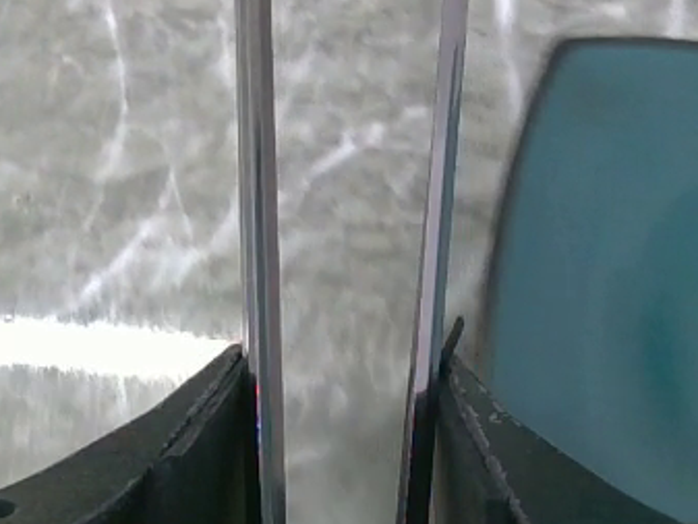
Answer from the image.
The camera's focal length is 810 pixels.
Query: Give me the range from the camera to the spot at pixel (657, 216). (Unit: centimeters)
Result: About 24.2 centimeters.
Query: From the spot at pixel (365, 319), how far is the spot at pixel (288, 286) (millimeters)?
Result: 25 millimeters or so.
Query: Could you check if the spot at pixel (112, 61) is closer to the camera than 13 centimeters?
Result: nope
